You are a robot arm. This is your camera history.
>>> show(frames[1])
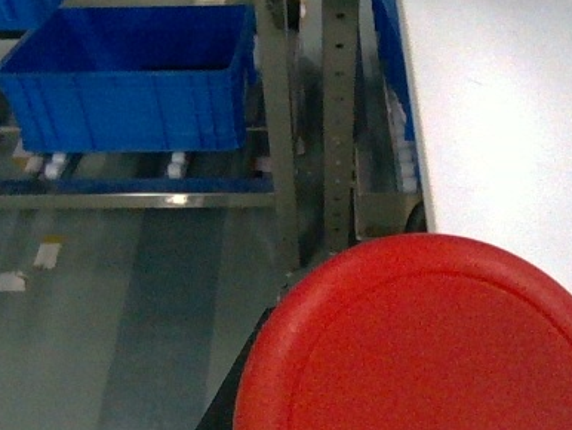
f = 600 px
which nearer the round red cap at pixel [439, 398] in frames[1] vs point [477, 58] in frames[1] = the round red cap at pixel [439, 398] in frames[1]
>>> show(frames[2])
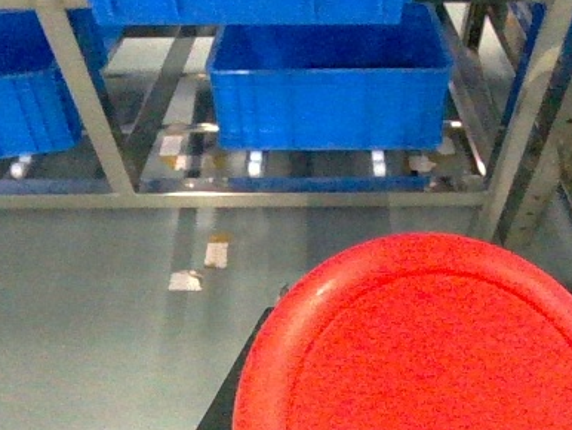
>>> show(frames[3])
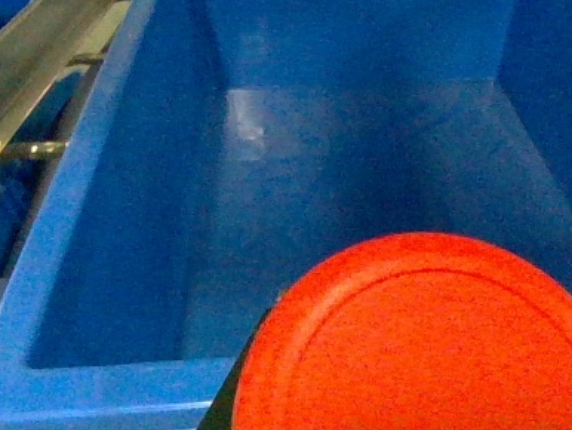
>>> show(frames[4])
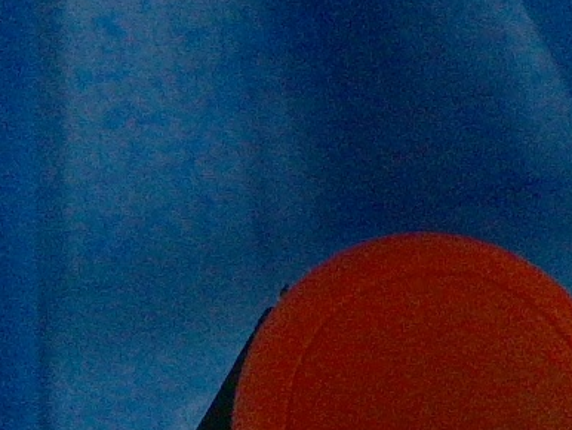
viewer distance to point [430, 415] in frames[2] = 62mm
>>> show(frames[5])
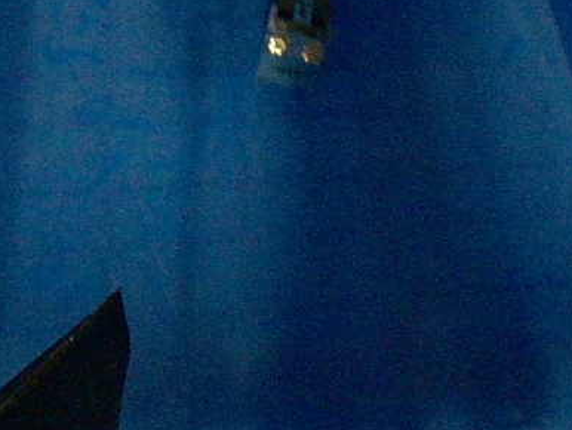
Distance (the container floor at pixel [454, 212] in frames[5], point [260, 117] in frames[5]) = 111mm
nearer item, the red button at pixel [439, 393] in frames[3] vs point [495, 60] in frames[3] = the red button at pixel [439, 393] in frames[3]
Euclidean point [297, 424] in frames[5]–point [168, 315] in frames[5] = 75mm
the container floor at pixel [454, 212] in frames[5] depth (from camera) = 301mm
